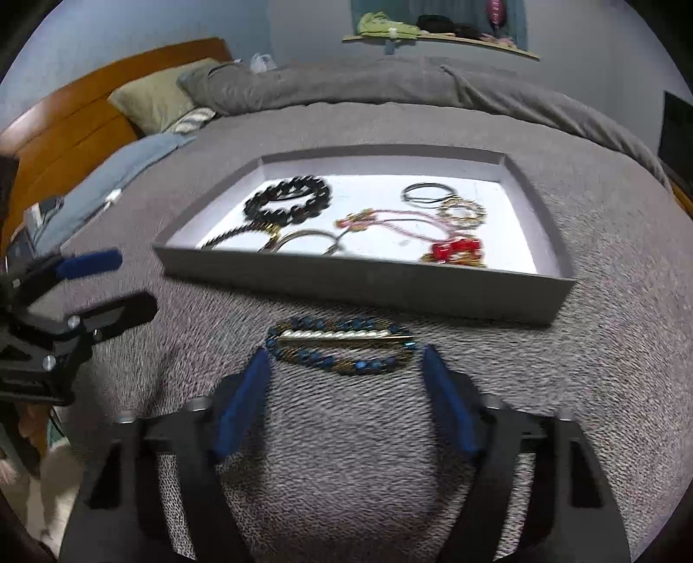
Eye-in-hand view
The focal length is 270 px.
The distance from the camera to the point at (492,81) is 48.4 centimeters.
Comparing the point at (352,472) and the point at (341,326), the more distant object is the point at (341,326).
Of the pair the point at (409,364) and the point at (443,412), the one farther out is the point at (409,364).
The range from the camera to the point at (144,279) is 19.7 centimeters.
